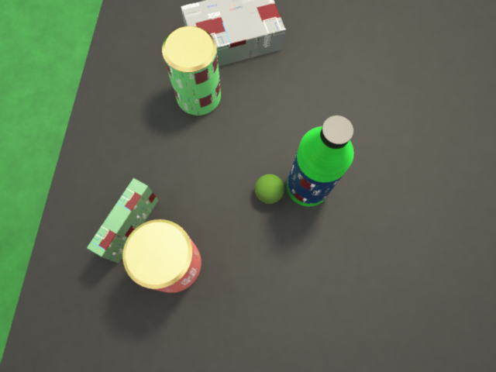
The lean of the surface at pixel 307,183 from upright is 0°.
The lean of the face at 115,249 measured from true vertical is 0°.
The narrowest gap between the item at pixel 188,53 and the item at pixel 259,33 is 1.0 centimetres.
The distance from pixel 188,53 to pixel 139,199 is 18.7 centimetres.
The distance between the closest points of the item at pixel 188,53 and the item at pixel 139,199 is 13.2 centimetres.
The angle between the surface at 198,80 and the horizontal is 90°.
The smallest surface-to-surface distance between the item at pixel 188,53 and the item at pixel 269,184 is 12.8 centimetres.
